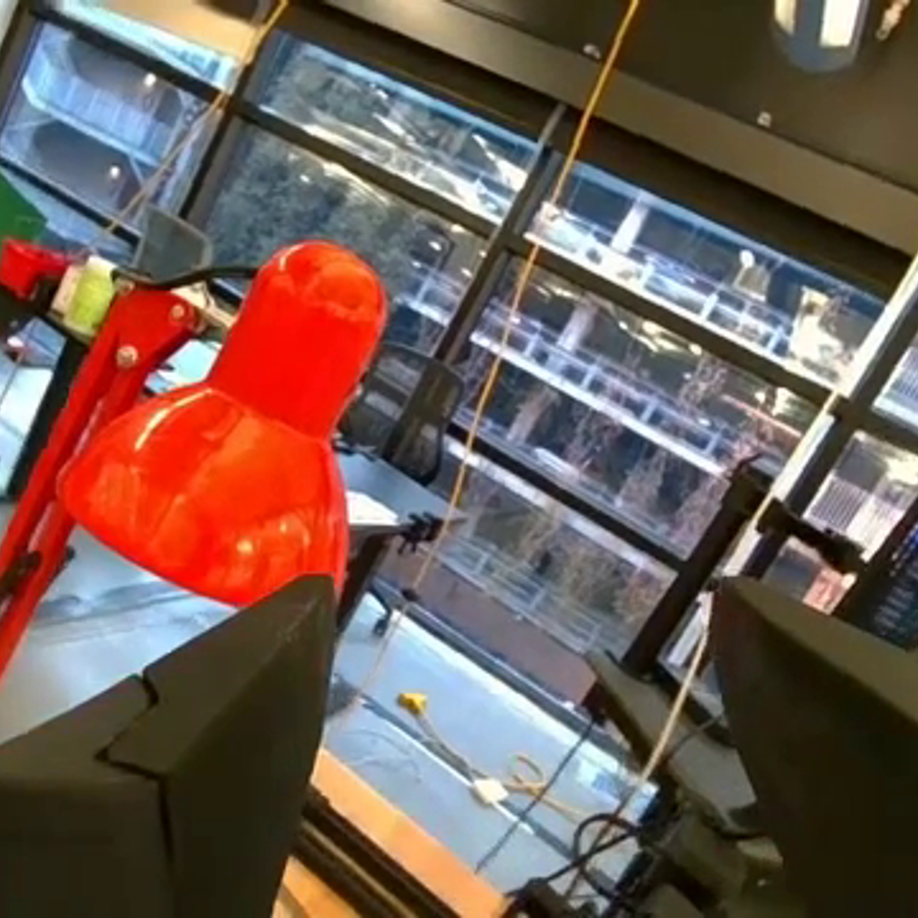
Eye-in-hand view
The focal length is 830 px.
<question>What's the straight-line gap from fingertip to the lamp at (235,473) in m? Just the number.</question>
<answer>0.216</answer>
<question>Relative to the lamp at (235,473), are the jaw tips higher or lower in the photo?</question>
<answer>lower</answer>
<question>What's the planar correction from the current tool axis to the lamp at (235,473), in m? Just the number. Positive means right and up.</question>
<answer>[-0.088, -0.051]</answer>
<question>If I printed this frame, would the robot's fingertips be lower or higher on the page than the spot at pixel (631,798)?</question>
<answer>higher</answer>
